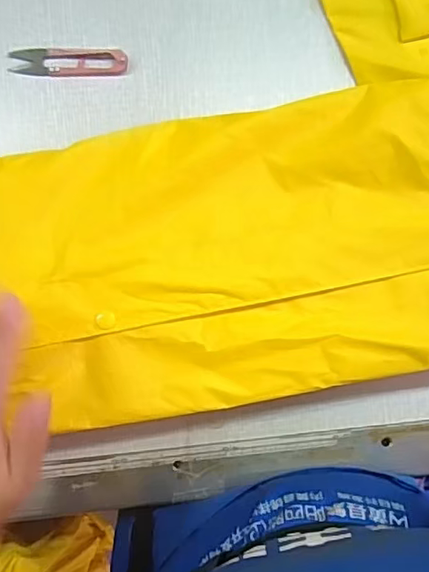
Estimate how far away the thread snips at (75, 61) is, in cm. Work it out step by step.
Edges: (8, 58), (128, 58)
Actual size ≈ 10.6 cm
Size in the image = 128 - 8 = 120 px
Focal length ≈ 530 px
Depth = focal length * actual size / size in the image = 530 * 10.6 / 120 = 46.8 cm
